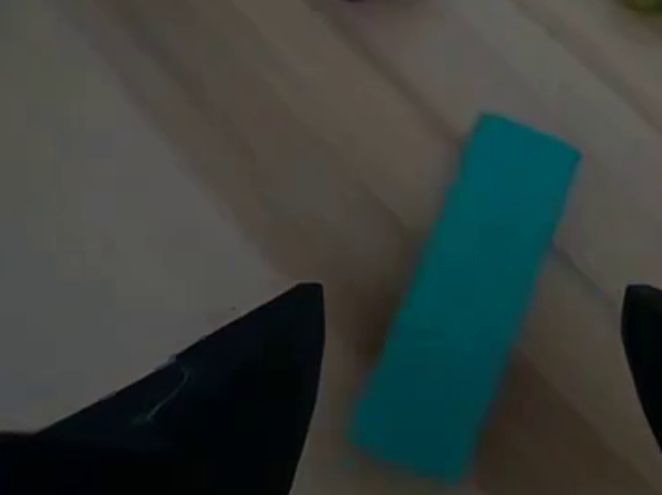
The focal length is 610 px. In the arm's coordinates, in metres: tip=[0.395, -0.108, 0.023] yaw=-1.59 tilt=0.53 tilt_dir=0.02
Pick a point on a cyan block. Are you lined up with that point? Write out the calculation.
Cyan block: at (470, 292)
Where the gripper would land: (473, 303)
Error right in the picture ≈ -0.001 m
Error up in the picture ≈ 0.003 m
Picture right, in the arm's axes = (cos(yaw), sin(yaw)) = (cos(-1.59), sin(-1.59)) = (-0.019, -1.000)
Picture up, in the arm's axes = (-sin(yaw), cos(yaw)) = (1.000, -0.019)
Move = error right * picture right + error up * picture up = -0.001 * (-0.019, -1.000) + 0.003 * (1.000, -0.019) = (0.003, 0.001) m
Goal = tip + move = (0.395, -0.108) + (0.003, 0.001) = (0.398, -0.107) m
Distance to move = sqrt(0.003^2 + 0.001^2) = 0.003 m
Lined up (within 0.02 m)? 0.003 < 0.02, so yes
